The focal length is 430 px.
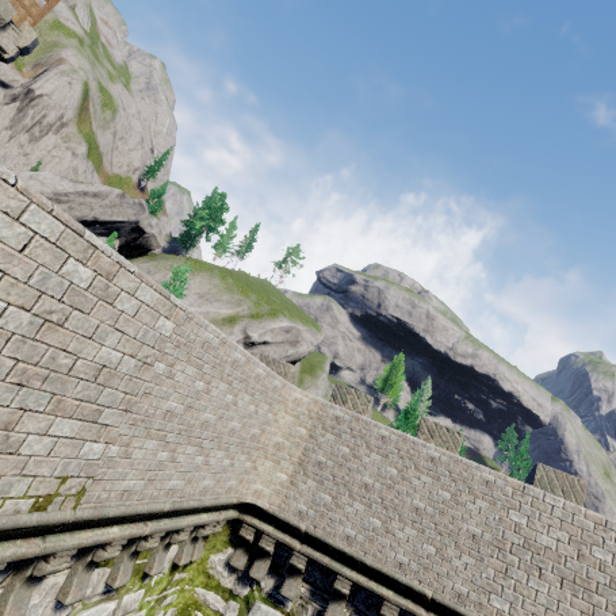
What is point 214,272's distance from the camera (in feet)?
177

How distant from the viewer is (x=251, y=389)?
843 centimetres

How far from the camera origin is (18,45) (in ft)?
110

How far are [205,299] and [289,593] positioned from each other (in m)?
42.6

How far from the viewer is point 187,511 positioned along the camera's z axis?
25.5 ft

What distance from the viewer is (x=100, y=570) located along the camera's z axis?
7.00 meters

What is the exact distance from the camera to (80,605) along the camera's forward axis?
685cm

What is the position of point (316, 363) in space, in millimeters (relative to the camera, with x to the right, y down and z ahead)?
(1655, 8730, 73028)

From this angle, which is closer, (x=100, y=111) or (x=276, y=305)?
(x=276, y=305)

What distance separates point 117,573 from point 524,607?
279 inches

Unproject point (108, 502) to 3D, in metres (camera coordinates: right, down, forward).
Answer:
(-2.37, 2.30, 5.75)

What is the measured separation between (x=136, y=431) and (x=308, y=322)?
182ft

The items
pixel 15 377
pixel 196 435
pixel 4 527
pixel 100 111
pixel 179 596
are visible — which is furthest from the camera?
pixel 100 111

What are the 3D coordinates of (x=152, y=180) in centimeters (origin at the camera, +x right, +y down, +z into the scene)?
(-2825, -2372, 7975)

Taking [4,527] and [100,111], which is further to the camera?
[100,111]

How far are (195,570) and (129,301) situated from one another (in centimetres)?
749

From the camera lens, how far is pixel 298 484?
32.9 feet

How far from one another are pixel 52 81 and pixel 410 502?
7230cm

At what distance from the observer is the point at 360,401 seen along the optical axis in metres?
14.7

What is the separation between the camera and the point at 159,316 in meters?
5.33

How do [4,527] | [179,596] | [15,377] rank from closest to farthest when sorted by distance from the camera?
[15,377]
[4,527]
[179,596]

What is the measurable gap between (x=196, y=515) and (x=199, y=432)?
2.18 meters

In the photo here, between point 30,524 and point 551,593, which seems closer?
point 30,524
